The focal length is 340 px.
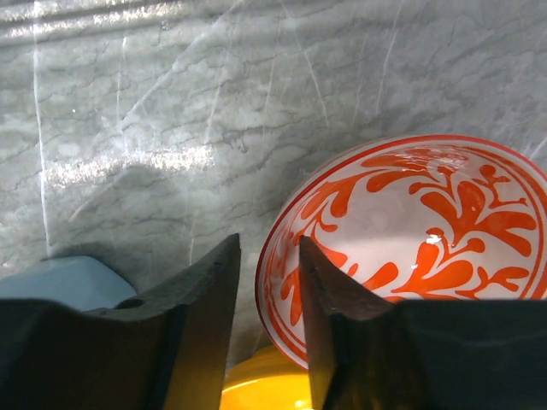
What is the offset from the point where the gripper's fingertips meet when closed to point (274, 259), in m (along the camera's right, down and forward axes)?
(0.003, 0.005, -0.011)

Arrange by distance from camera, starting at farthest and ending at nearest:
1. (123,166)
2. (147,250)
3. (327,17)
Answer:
(147,250), (123,166), (327,17)

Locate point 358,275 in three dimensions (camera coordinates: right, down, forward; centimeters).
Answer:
(4.1, 3.8, 17.4)

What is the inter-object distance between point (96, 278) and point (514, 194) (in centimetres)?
19.1

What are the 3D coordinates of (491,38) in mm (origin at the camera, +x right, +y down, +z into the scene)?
(91, -71, 143)

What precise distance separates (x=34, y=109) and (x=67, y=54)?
0.100ft

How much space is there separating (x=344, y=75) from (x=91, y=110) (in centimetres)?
11.4

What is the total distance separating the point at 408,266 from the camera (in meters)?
0.171

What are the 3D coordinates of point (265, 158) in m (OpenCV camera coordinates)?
(-0.007, -0.022, 0.163)

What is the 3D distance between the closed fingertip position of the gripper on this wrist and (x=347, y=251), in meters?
0.045

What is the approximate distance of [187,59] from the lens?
0.464ft

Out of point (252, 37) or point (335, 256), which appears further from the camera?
point (335, 256)

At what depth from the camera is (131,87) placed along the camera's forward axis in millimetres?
145

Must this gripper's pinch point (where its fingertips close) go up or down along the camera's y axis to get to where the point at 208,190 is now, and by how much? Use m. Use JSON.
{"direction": "up", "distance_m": 0.025}

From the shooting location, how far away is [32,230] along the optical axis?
0.174 m

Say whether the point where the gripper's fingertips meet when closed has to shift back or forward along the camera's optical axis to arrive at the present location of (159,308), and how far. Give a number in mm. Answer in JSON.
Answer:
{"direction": "back", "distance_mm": 78}

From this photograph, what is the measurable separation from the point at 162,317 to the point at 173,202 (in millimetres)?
117

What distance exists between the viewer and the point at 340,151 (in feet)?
0.533

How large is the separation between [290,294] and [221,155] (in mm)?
72

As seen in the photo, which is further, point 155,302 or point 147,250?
point 147,250

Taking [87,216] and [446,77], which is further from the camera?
[87,216]

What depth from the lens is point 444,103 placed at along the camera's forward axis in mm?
155

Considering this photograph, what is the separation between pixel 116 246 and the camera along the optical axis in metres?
0.181

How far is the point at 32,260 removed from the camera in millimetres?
183

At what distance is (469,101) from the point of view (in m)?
0.155

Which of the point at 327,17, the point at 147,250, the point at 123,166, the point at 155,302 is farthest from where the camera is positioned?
the point at 147,250
